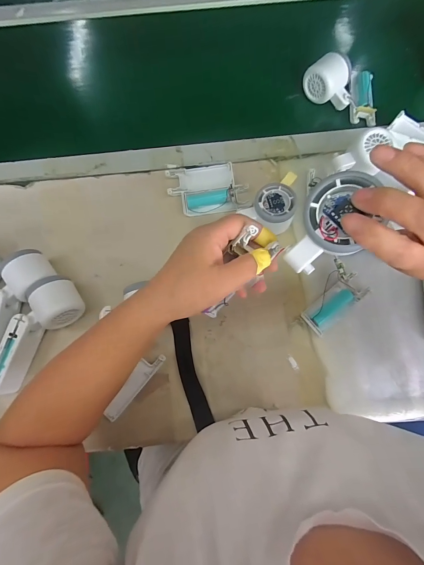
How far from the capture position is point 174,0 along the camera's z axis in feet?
1.99

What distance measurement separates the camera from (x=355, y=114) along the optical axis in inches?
18.89

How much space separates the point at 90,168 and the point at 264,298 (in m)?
0.35

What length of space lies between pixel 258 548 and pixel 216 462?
0.07 meters

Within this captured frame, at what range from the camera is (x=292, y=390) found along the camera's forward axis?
39.2 centimetres

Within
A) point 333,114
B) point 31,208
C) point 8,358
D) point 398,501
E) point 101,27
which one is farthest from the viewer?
point 101,27

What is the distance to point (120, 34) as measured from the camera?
62.8 centimetres

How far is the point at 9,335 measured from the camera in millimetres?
378

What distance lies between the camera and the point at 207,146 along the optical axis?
48.1cm

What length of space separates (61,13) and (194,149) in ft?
1.47

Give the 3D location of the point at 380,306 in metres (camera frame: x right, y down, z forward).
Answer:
(0.238, 0.033, 0.411)

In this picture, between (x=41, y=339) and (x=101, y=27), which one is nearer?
(x=41, y=339)

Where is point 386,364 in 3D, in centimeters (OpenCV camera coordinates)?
(23.5, 11.1, 39.2)

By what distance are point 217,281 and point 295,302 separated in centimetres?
22.3

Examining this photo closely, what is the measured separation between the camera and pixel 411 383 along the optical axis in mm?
384

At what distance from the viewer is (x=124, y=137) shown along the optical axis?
76.5cm

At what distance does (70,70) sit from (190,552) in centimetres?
85.8

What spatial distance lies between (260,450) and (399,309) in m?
0.30

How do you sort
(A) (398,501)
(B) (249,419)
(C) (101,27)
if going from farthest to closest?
(C) (101,27) → (B) (249,419) → (A) (398,501)

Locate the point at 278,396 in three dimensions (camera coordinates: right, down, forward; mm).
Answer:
(89, 153, 392)

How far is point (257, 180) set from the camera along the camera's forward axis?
465 millimetres

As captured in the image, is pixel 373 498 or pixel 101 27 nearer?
pixel 373 498

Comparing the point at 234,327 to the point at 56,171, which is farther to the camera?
the point at 56,171
